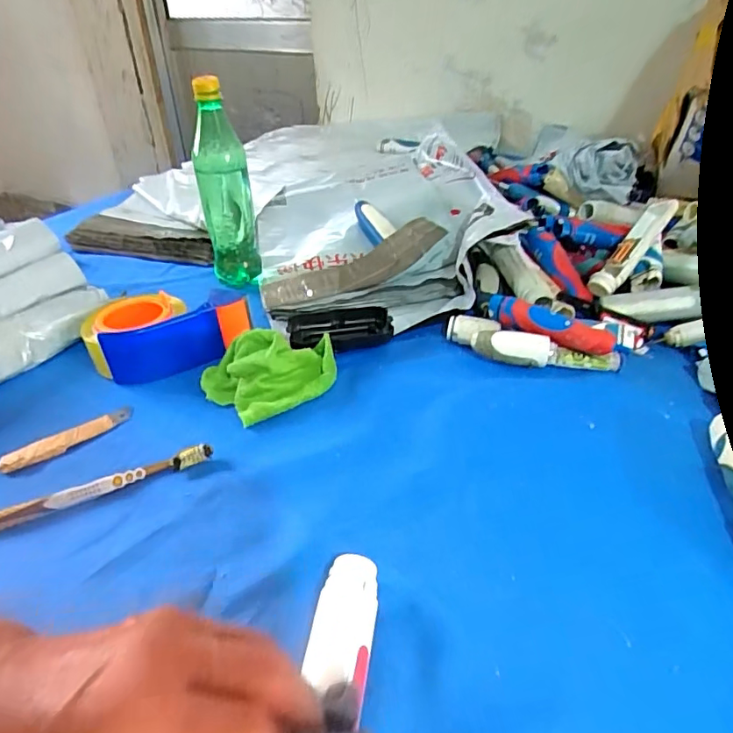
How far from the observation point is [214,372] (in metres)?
0.521

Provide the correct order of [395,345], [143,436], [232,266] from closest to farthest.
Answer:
[143,436] → [395,345] → [232,266]

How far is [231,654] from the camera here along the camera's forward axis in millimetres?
218

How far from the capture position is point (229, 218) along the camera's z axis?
67.3 cm

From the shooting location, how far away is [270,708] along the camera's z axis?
207mm

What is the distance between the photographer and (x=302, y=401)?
49.6 centimetres

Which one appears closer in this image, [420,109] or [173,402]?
[173,402]

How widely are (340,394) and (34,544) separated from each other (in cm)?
27.5

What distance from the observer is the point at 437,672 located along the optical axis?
30.3cm

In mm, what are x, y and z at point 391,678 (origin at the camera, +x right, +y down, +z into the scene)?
(14, 177, 299)

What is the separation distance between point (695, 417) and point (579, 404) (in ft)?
0.328

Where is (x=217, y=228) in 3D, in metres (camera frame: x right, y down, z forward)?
(-0.190, -0.176, 0.671)

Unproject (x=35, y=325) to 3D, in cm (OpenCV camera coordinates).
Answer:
(-34.9, -4.3, 55.4)

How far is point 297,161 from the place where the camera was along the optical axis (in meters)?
1.144

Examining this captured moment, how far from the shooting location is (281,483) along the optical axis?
1.369 ft

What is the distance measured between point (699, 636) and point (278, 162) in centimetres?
110.9

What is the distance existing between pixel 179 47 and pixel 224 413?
1828 mm

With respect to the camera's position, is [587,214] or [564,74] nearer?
[587,214]

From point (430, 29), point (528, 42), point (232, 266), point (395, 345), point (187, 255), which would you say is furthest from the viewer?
point (430, 29)

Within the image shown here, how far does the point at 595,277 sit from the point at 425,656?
459 millimetres

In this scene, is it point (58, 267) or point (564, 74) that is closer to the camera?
point (58, 267)

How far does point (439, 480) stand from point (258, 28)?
67.04 inches

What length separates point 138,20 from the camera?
1.955 m
